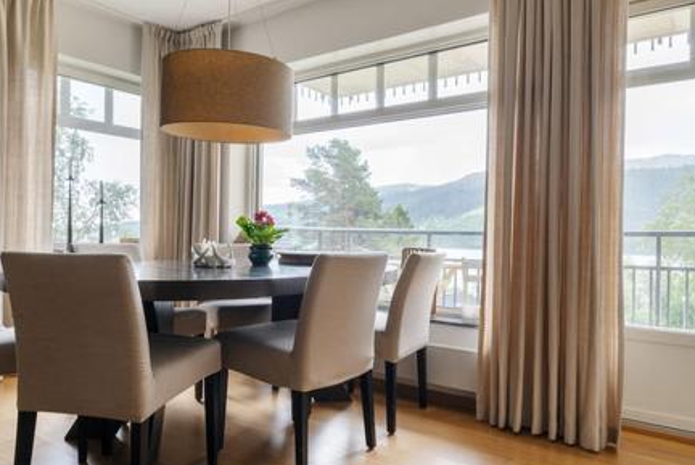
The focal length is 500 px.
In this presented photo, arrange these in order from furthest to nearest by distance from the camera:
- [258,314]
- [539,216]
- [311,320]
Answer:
[258,314] > [539,216] > [311,320]

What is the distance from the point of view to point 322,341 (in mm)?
1920

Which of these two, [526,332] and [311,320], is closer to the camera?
[311,320]

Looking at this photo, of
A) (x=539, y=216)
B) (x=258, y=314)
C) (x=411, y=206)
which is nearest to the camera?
(x=539, y=216)

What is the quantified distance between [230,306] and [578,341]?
1.88 metres

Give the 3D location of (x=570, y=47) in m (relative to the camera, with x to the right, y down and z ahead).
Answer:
(1.07, -0.89, 2.43)

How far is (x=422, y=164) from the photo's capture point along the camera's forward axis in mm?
3557

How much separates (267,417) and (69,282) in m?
1.44

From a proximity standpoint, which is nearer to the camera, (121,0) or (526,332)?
(526,332)

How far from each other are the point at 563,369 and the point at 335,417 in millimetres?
1168

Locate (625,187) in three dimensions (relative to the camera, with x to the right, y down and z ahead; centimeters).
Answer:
(140, -23, 255)

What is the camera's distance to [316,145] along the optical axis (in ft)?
13.5

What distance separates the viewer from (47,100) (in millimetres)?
3474

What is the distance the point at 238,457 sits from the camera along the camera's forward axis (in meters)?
2.11

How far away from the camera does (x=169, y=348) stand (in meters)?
1.90

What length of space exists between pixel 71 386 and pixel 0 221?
2211 mm

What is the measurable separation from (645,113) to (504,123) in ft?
2.40

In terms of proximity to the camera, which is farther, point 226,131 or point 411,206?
point 411,206

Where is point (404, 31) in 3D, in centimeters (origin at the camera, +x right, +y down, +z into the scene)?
(36, -127, 319)

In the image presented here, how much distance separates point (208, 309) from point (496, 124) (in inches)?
75.2

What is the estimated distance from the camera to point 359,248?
12.8 feet

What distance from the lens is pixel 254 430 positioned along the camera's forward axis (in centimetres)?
242

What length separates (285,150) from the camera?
14.0 ft
